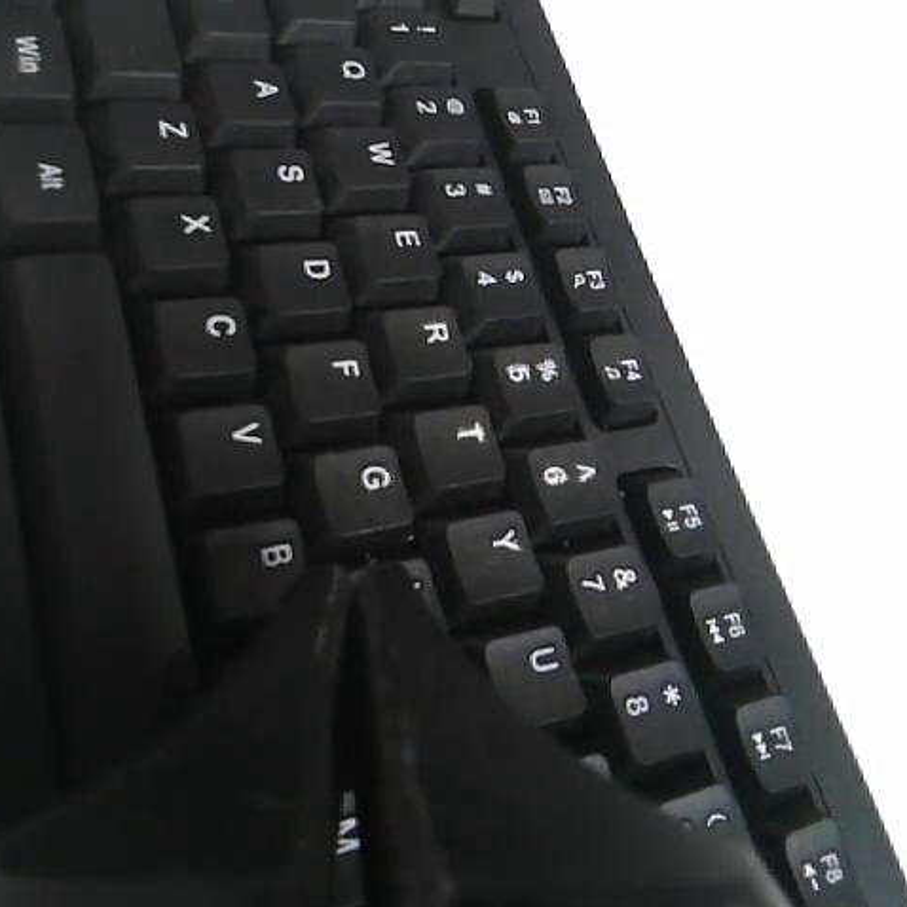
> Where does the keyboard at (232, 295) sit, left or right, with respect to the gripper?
left
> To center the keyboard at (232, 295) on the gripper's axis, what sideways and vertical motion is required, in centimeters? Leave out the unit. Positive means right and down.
(-1.8, -3.9)
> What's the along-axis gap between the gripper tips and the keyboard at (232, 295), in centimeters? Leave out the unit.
4.9
